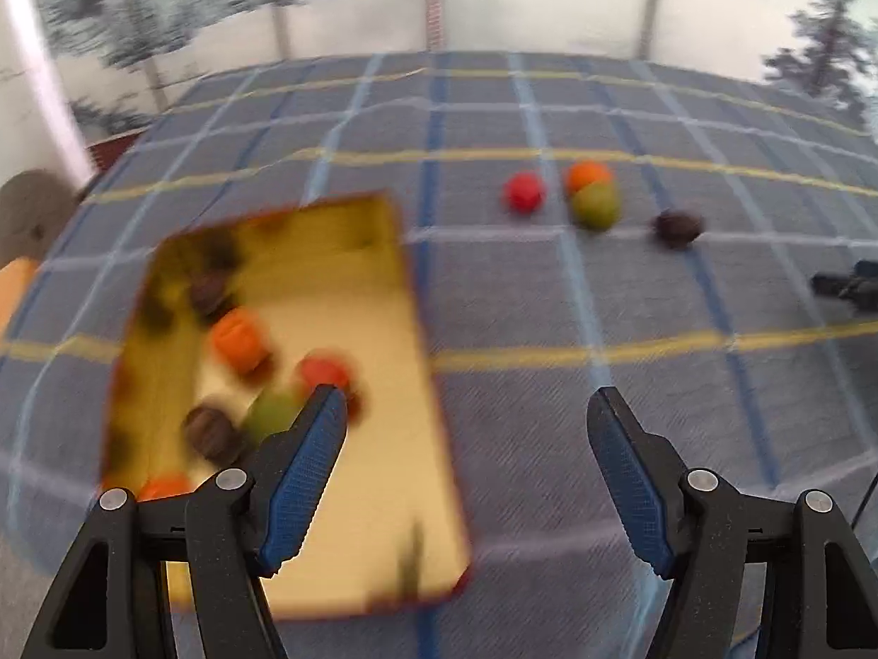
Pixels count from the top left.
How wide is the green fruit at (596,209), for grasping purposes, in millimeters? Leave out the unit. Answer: 38
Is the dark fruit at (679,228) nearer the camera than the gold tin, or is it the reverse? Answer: gold tin
